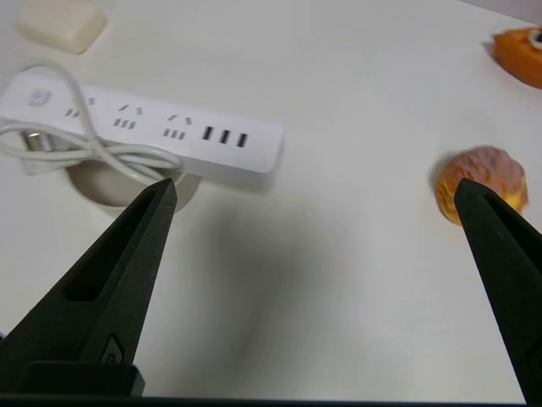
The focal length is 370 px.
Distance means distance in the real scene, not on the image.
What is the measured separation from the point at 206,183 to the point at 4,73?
0.278 m

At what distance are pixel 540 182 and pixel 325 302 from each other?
275 millimetres

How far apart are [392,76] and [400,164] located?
0.130 meters

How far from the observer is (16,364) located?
0.214 ft

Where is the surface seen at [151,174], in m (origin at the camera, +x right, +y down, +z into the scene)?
(-0.095, -0.023, 0.296)

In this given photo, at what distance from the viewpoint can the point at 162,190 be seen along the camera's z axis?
11.9 centimetres

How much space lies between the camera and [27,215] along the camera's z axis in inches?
13.73

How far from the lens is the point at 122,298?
0.282 feet

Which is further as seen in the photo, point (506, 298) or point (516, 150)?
point (516, 150)

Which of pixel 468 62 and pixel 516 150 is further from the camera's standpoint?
pixel 468 62

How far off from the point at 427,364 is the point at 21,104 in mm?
401

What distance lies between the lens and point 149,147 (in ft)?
0.930

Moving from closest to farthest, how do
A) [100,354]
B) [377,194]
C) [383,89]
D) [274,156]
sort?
[100,354] < [274,156] < [377,194] < [383,89]

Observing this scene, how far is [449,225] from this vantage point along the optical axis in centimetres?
36.3

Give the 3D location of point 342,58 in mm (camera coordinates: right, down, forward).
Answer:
(91, -182, 462)

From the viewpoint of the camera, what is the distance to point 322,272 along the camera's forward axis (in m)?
0.337

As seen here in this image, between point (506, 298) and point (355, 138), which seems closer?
point (506, 298)

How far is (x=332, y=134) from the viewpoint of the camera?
40.9cm

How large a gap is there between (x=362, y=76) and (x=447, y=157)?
14.4cm

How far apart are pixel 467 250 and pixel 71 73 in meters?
0.475

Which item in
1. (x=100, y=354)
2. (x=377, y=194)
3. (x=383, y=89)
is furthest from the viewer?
(x=383, y=89)

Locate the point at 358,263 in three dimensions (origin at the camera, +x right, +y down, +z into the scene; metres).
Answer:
(0.082, 0.056, 0.342)

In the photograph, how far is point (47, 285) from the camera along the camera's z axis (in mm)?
320
